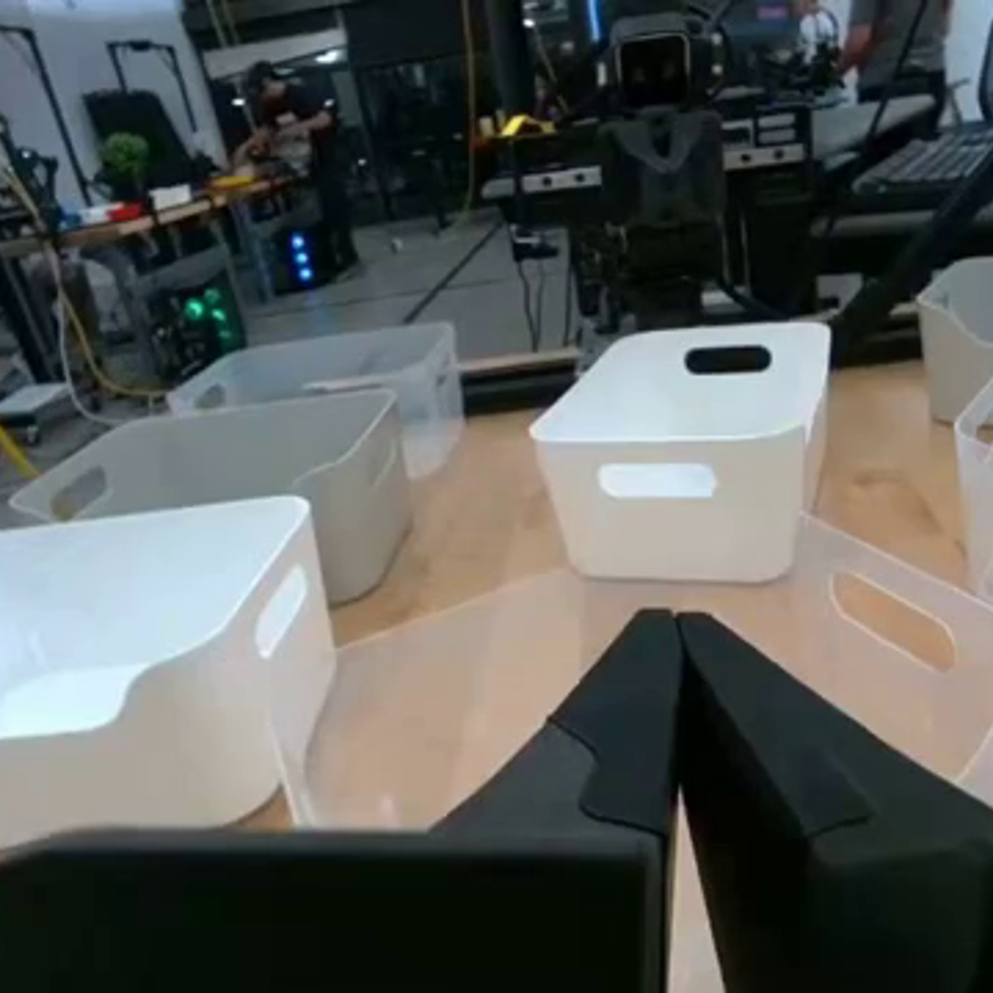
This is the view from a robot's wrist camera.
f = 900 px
The forward offset of the white basket at pixel (31, 693) from the gripper's fingertips along the tool axis is 282 millimeters.
Relative to my fingers, the white basket at pixel (31, 693) is on my left.
The gripper's vertical error to the white basket at pixel (31, 693), expressed in its own frame, is 181 millimeters down.
